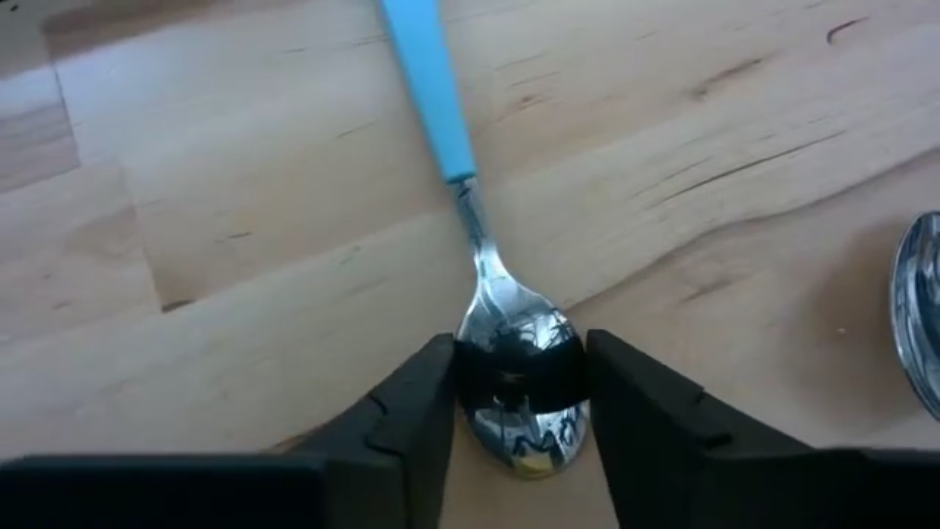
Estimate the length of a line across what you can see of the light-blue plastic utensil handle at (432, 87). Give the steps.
True span ≈ 1.1 cm
Endpoints: (411, 93), (454, 82)
Span in pixels = √((454 - 411)² + (93 - 82)²) = 44 px
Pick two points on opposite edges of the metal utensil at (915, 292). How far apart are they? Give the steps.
True span ≈ 3.9 cm
Endpoints: (915, 222), (915, 390)
Span in pixels = 390 - 222 = 168 px
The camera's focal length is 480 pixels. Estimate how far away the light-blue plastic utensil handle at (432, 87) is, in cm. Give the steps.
Distance from the camera = focal length × true span / span in pixels = 480 × 1.1 / 44 = 12.0 cm
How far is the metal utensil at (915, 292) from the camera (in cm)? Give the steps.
Distance from the camera = focal length × true span / span in pixels = 480 × 3.9 / 168 = 11.1 cm
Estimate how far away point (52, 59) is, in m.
0.122
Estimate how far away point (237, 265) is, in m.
0.114
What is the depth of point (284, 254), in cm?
11.5
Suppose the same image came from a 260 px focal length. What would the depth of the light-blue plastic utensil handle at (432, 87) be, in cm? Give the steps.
Distance from the camera = focal length × true span / span in pixels = 260 × 1.1 / 44 = 6.5 cm
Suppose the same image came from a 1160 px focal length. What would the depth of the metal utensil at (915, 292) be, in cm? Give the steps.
Distance from the camera = focal length × true span / span in pixels = 1160 × 3.9 / 168 = 26.9 cm
